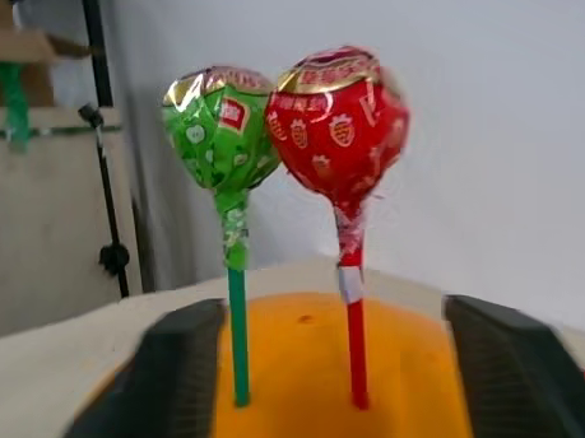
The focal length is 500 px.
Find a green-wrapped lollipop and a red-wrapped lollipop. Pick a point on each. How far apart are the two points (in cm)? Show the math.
Green-wrapped lollipop: at (222, 130), depth ≈ 10.4 cm
Red-wrapped lollipop: at (338, 116), depth ≈ 9.7 cm
Gap in the image plane ≈ 2.4 cm
Depth gap = 10.4 - 9.7 = 0.7 cm
Straight-line distance = sqrt(gap in the image plane^2 + depth gap^2) = sqrt(2.4^2 + 0.7^2) = 2.5 cm
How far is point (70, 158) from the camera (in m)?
0.939
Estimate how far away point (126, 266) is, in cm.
103.5
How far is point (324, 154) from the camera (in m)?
0.099
